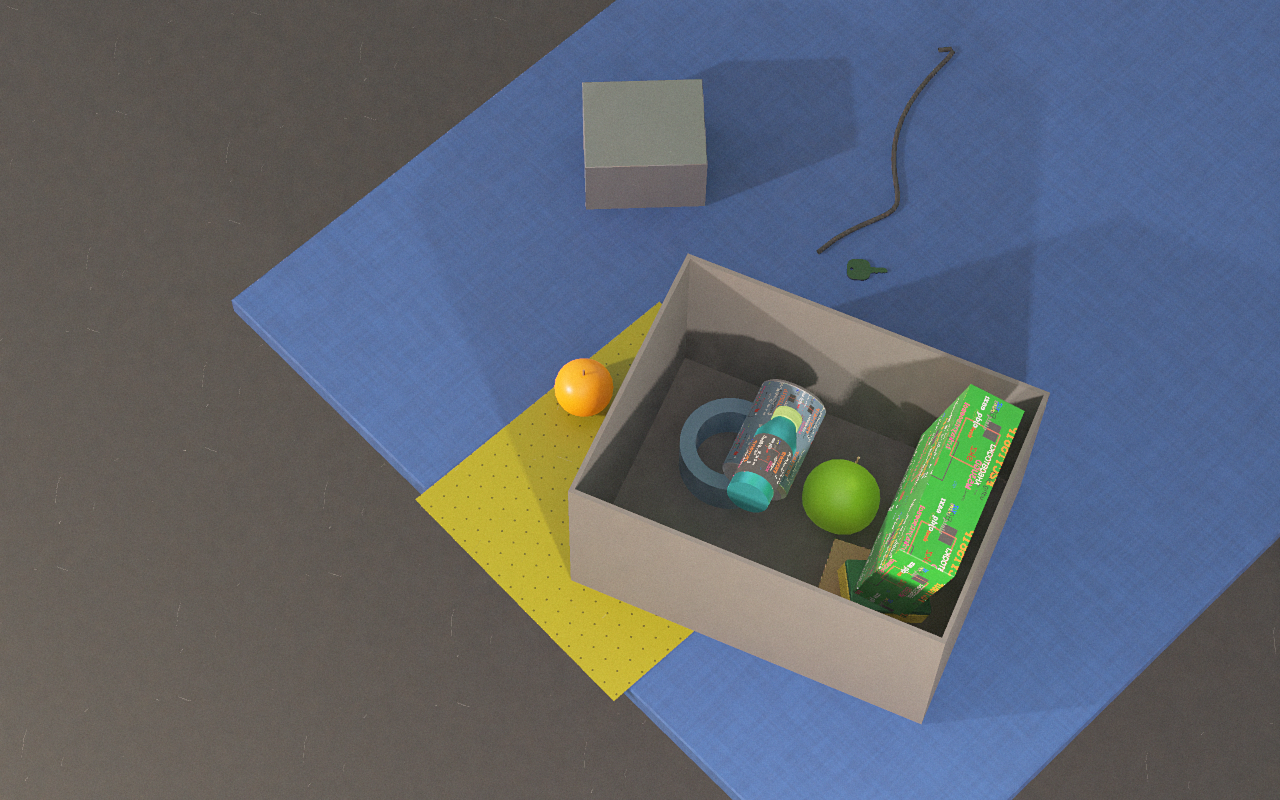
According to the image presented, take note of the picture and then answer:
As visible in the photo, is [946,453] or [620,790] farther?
[620,790]

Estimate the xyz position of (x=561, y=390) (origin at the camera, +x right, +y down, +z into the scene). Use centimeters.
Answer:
(-8.5, -1.0, 288.3)

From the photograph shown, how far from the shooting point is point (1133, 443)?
2.914 meters

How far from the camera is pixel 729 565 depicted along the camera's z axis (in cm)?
262.2

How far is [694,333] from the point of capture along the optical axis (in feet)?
9.495

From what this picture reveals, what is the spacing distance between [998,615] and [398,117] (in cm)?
147.3

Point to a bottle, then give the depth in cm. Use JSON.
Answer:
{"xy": [765, 461], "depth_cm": 269.4}

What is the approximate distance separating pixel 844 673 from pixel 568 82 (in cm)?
81.9

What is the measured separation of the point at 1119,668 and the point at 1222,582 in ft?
0.506

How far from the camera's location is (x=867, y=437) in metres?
2.909

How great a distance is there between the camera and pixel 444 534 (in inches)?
142.10

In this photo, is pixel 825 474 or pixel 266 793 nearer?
pixel 825 474

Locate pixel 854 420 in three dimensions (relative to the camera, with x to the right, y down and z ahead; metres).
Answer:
(0.235, 0.022, 2.908)

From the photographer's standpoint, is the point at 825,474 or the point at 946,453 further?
the point at 825,474

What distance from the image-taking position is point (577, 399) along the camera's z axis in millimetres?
2875

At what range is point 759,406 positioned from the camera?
279.1 cm

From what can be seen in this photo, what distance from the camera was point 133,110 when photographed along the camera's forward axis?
3920 mm

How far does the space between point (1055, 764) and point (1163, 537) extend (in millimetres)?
688
